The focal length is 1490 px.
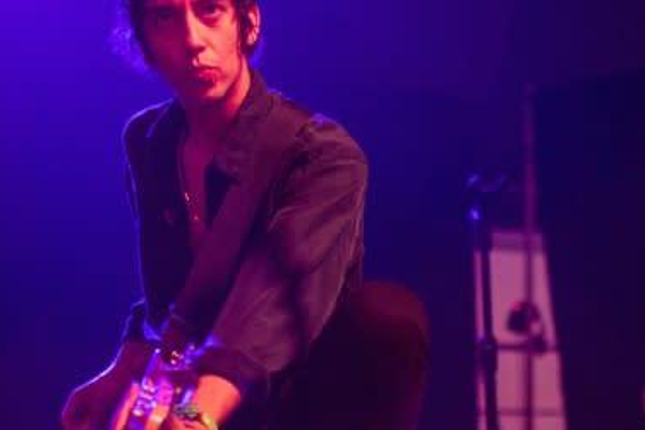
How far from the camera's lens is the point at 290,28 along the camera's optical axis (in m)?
8.25

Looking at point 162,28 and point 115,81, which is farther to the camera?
point 115,81

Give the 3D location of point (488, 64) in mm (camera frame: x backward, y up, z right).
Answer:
(-8716, 869, 952)

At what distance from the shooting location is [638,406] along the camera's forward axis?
8.64 m

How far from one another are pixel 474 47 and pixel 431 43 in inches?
9.4

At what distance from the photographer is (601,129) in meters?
8.86

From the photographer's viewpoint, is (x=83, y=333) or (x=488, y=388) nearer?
(x=488, y=388)

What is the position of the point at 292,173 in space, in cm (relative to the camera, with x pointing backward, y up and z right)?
(-217, 6, -4)

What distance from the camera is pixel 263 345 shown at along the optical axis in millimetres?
1954

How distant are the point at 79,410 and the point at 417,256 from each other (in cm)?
734

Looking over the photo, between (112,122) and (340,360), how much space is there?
706 centimetres

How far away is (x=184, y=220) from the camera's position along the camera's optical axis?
2.33 meters

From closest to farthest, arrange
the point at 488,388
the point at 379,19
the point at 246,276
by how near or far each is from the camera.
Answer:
1. the point at 246,276
2. the point at 488,388
3. the point at 379,19

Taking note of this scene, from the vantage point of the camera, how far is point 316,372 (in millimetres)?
2234

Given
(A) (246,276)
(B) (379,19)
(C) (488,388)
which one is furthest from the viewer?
(B) (379,19)

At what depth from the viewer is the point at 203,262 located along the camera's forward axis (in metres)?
2.18

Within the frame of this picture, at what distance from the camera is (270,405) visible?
2.25 metres

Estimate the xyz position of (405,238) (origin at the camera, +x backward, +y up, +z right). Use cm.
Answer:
(-944, -15, 52)

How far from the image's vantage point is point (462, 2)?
25.1ft

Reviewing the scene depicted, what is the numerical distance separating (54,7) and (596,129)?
322 centimetres

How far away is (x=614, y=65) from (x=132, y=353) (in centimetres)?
672

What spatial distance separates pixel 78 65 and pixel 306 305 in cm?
705

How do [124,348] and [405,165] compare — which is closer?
[124,348]
